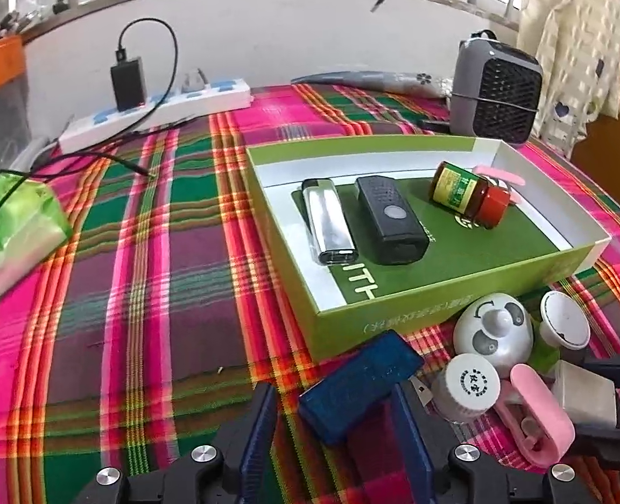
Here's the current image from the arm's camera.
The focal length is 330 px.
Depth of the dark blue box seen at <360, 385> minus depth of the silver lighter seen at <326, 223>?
Approximately -7.5 cm
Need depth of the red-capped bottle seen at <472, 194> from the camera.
Approximately 20.2 cm
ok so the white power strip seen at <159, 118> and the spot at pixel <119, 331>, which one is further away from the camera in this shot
The white power strip seen at <159, 118>
